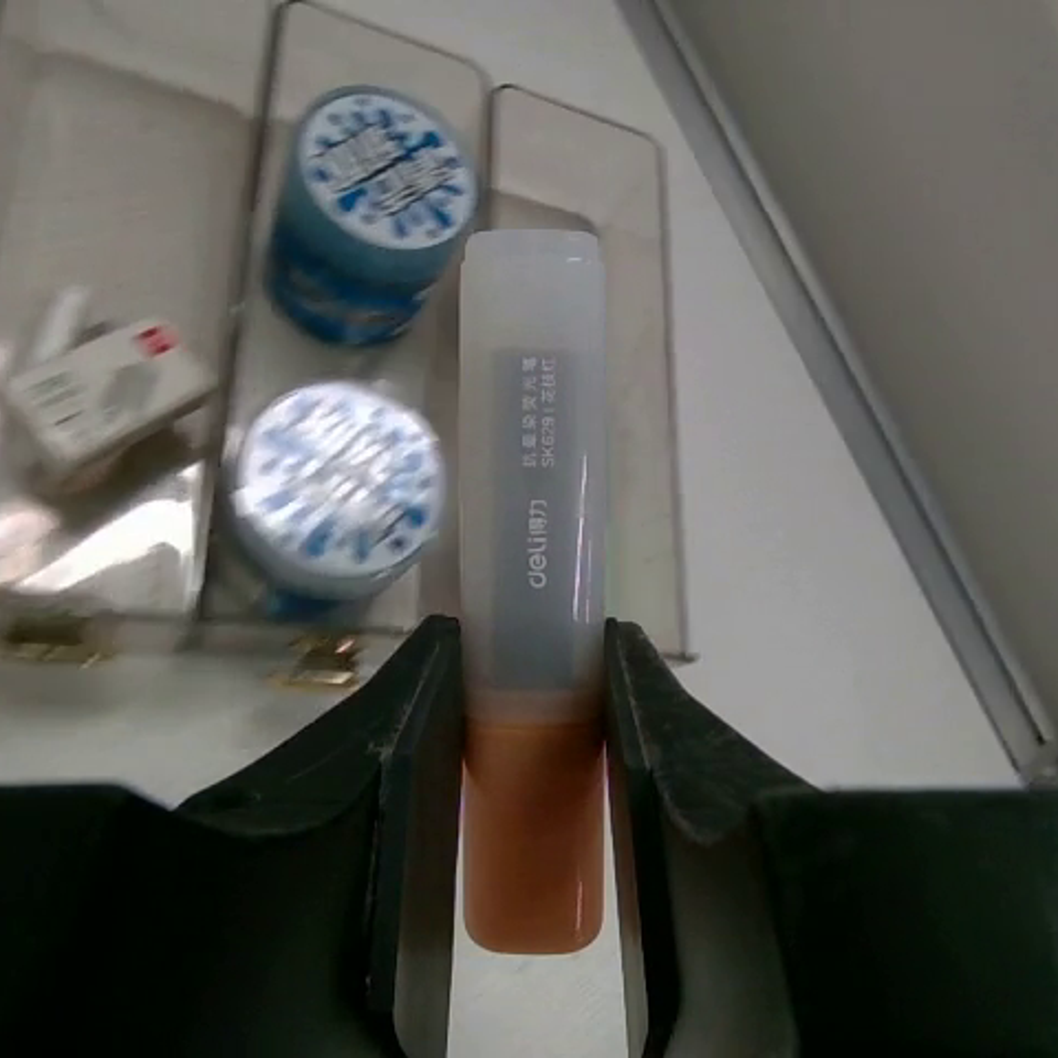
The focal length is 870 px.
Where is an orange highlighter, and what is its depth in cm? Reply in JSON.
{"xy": [534, 285], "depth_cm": 13.2}
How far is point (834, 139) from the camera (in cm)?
47.1
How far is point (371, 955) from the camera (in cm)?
7.1
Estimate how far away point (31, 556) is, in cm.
27.2
